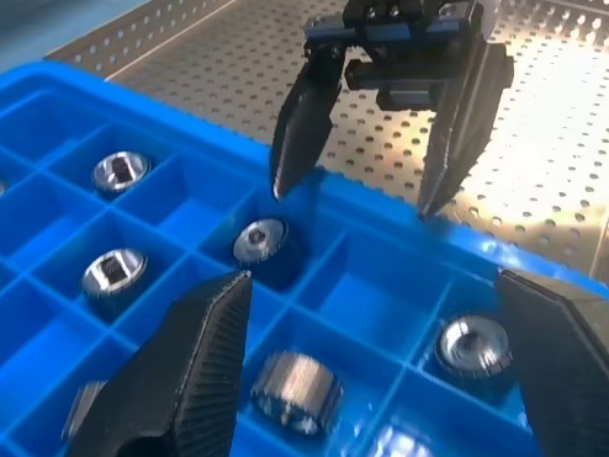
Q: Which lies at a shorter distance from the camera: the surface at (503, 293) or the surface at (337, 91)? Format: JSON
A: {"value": "surface at (503, 293)"}
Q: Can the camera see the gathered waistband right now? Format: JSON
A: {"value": false}
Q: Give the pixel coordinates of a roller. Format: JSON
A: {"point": [260, 239]}
